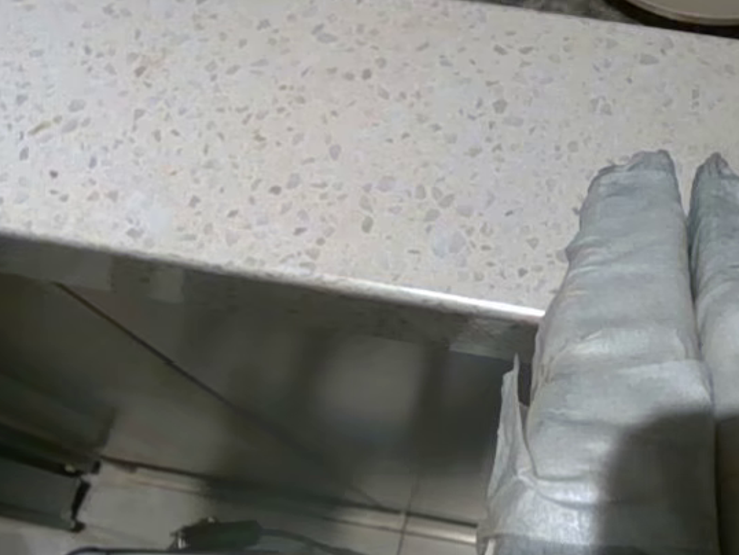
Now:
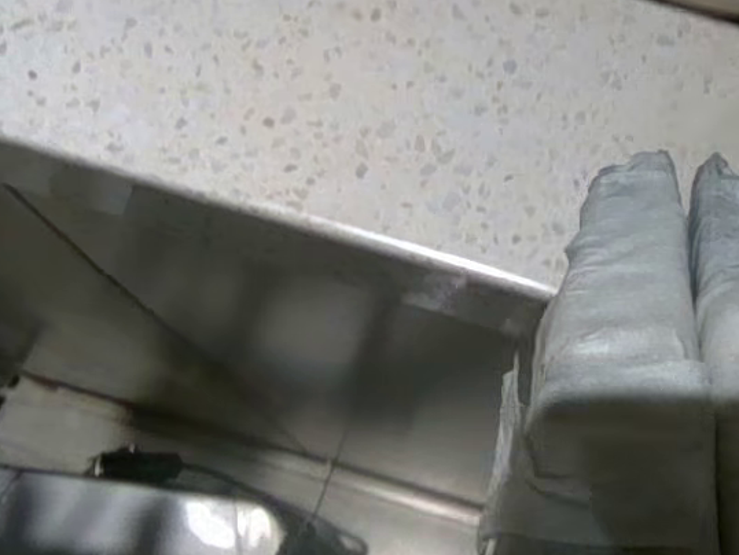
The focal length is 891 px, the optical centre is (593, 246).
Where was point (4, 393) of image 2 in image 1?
[89, 479]
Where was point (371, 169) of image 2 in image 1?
[377, 222]
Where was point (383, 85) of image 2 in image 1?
[380, 140]
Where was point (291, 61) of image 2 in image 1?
[291, 128]
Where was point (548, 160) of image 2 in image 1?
[546, 191]
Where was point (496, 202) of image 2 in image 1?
[499, 239]
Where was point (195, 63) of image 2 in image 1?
[202, 143]
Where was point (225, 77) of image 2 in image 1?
[231, 152]
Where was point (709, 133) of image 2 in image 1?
[702, 145]
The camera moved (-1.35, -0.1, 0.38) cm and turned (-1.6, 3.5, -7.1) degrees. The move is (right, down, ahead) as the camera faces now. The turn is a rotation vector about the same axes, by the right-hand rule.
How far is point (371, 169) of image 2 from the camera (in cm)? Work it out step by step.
In image 1: (377, 222)
Lens distortion: small
Without the rotation = (377, 222) rotated by (1.6, -3.5, 7.1) degrees = (324, 166)
Disparity in x = 324 − 371 = -47 px
Pixels from centre = 324 − 593 = -269 px
Depth = (focal length × move right − pixels from centre × move ahead) ÷ disparity = (891 × (-1.35) − (-269) × 0.38) ÷ (-47) = (-1202.85 − (-102.22)) ÷ (-47) = -1100.63 ÷ (-47) = 23.4 cm
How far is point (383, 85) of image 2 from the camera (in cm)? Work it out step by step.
In image 1: (380, 140)
Lens distortion: small
Without the rotation = (380, 140) rotated by (1.6, -3.5, 7.1) degrees = (337, 83)
Disparity in x = 337 − 383 = -46 px
Pixels from centre = 337 − 593 = -256 px
Depth = (focal length × move right − pixels from centre × move ahead) ÷ disparity = (891 × (-1.35) − (-256) × 0.38) ÷ (-46) = (-1202.85 − (-97.28)) ÷ (-46) = -1105.57 ÷ (-46) = 24.0 cm
